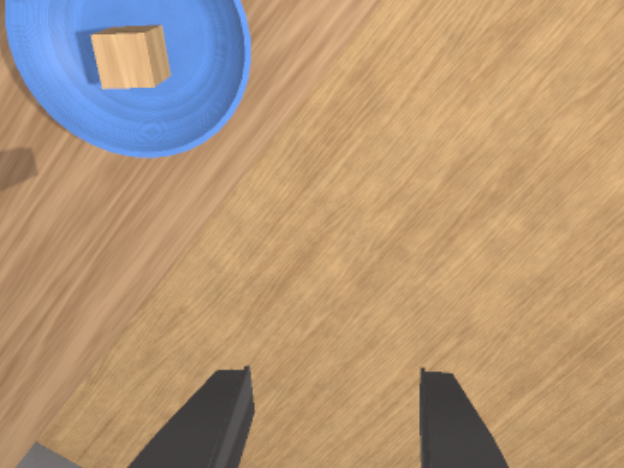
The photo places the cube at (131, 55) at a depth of 32.4 cm.
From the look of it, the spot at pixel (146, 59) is 32.4 cm from the camera.
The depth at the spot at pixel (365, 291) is 140.0 cm.
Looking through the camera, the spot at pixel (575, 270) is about 131.9 cm away.
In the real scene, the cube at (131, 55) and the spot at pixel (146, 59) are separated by 0.7 cm, point to point.
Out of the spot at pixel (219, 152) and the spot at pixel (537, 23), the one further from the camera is the spot at pixel (537, 23).
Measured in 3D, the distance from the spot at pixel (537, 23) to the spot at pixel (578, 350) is 70.5 cm.
